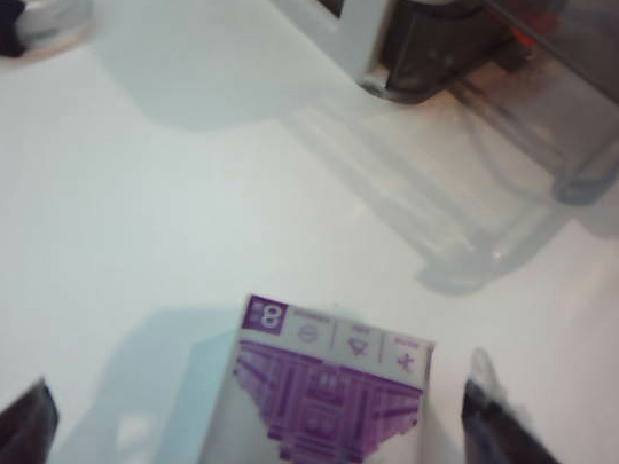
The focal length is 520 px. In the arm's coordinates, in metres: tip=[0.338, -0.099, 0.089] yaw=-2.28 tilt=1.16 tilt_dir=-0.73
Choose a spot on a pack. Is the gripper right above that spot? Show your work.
Pack: pixel (334, 383)
Spot straight below the gripper: (255, 440)
Error right in the picture ~ 0.018 m
Error up in the picture ~ 0.014 m
Picture right, in the arm's axes = (cos(yaw), sin(yaw)) = (cos(-2.28), sin(-2.28)) = (-0.651, -0.759)
Picture up, in the arm's axes = (-sin(yaw), cos(yaw)) = (0.759, -0.651)
Move = error right * picture right + error up * picture up = 0.018 * (-0.651, -0.759) + 0.014 * (0.759, -0.651) = (-0.001, -0.023) m
Goal = tip + move = (0.338, -0.099) + (-0.001, -0.023) = (0.337, -0.122) m
Distance to move = sqrt((-0.001)**2 + (-0.023)**2) = 0.023 m
Lined up (within 0.02 m)? 0.023 >= 0.02, so no
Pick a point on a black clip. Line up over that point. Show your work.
Black clip: pixel (2, 21)
Spot straight below the gripper: (255, 440)
Error right in the picture ~ -0.115 m
Error up in the picture ~ 0.154 m
Picture right, in the arm's axes = (cos(yaw), sin(yaw)) = (cos(-2.28), sin(-2.28)) = (-0.651, -0.759)
Picture up, in the arm's axes = (-sin(yaw), cos(yaw)) = (0.759, -0.651)
Move = error right * picture right + error up * picture up = -0.115 * (-0.651, -0.759) + 0.154 * (0.759, -0.651) = (0.192, -0.013) m
Goal = tip + move = (0.338, -0.099) + (0.192, -0.013) = (0.530, -0.112) m
Distance to move = sqrt(0.192**2 + (-0.013)**2) = 0.192 m
Already lined up (within 0.02 m)? 0.192 >= 0.02, so no
